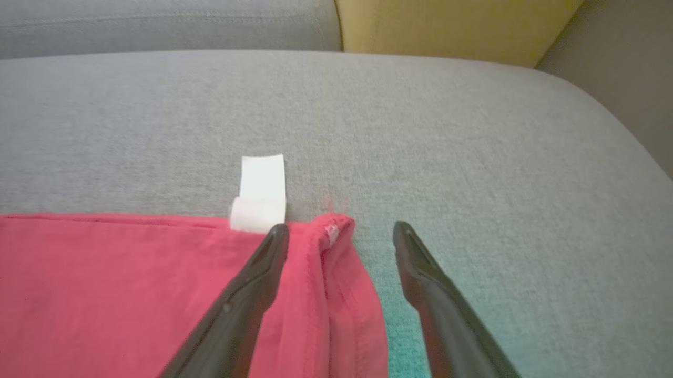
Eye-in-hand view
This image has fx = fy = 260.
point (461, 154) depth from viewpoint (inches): 7.3
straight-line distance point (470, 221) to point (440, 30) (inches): 12.0
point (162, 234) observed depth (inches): 5.0
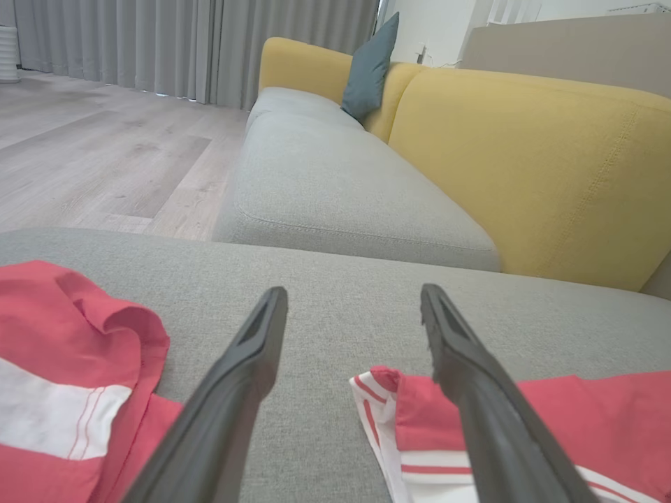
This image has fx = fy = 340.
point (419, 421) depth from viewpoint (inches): 7.2
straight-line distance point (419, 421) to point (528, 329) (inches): 8.8
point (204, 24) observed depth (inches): 119.1
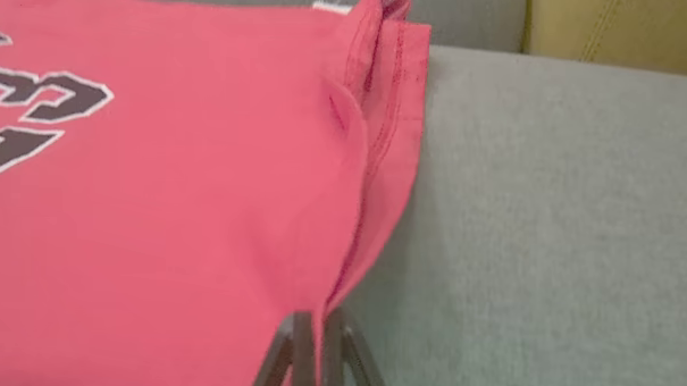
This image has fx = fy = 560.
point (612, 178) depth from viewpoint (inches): 9.7
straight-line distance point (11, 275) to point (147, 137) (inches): 3.2
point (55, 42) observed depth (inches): 11.2
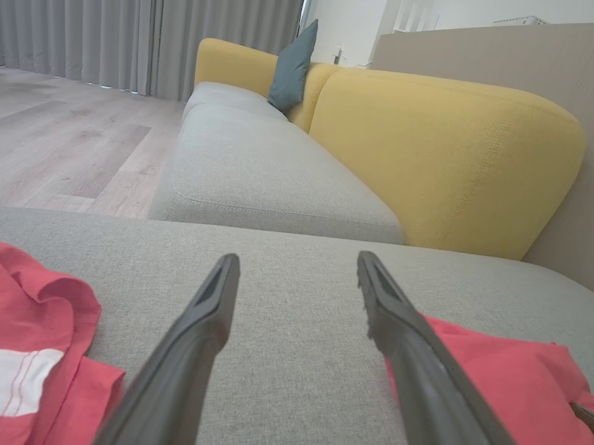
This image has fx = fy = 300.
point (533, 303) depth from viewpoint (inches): 16.4
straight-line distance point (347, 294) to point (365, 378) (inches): 4.0
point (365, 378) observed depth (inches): 9.1
